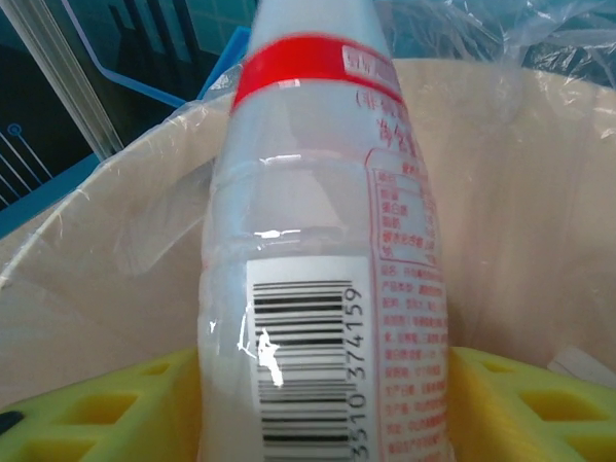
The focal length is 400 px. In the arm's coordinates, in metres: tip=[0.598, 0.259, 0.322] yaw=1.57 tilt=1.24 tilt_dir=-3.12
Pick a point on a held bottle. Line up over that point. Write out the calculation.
Held bottle: at (317, 278)
Spot straight below the gripper: (324, 368)
Error right in the picture ≈ 0.001 m
Error up in the picture ≈ 0.001 m
Picture right, in the arm's axes = (cos(yaw), sin(yaw)) = (cos(1.57), sin(1.57)) = (0.001, 1.000)
Picture up, in the arm's axes = (-sin(yaw), cos(yaw)) = (-1.000, 0.001)
Move = error right × picture right + error up × picture up = 0.001 × (0.001, 1.000) + 0.001 × (-1.000, 0.001) = (-0.001, 0.001) m
New position = tip + move = (0.598, 0.259) + (-0.001, 0.001) = (0.597, 0.260) m
Distance to move = √((-0.001)² + 0.001²) = 0.001 m
Lined up already (within 0.02 m)? 0.001 < 0.02, so yes
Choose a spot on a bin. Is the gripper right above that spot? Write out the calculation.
Bin: at (522, 226)
Spot straight below the gripper: (324, 368)
Error right in the picture ≈ 0.098 m
Error up in the picture ≈ 0.100 m
Picture right, in the arm's axes = (cos(yaw), sin(yaw)) = (cos(1.57), sin(1.57)) = (0.001, 1.000)
Picture up, in the arm's axes = (-sin(yaw), cos(yaw)) = (-1.000, 0.001)
Move = error right × picture right + error up × picture up = 0.098 × (0.001, 1.000) + 0.100 × (-1.000, 0.001) = (-0.100, 0.098) m
New position = tip + move = (0.598, 0.259) + (-0.100, 0.098) = (0.498, 0.357) m
Distance to move = √((-0.100)² + 0.098²) = 0.140 m
Lined up (within 0.02 m)? 0.140 ≥ 0.02, so no
